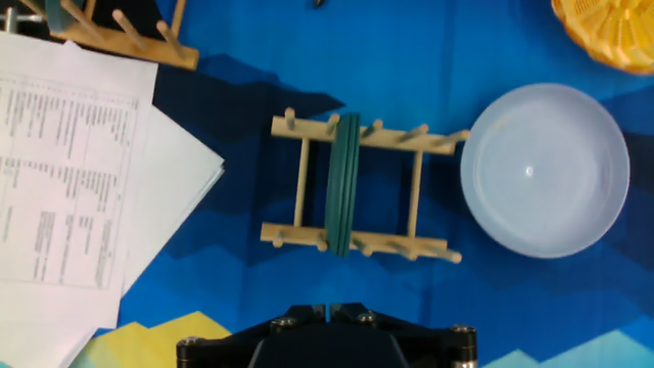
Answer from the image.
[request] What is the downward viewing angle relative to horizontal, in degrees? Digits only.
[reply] 85
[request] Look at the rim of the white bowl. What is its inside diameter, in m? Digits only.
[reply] 0.180
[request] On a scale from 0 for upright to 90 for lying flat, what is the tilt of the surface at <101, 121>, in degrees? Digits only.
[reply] 86
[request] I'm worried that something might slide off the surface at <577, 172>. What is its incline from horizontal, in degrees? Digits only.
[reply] 3
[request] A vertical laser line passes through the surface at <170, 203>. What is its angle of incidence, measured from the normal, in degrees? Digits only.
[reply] 1
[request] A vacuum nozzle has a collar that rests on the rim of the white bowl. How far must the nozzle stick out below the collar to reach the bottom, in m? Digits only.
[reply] 0.020
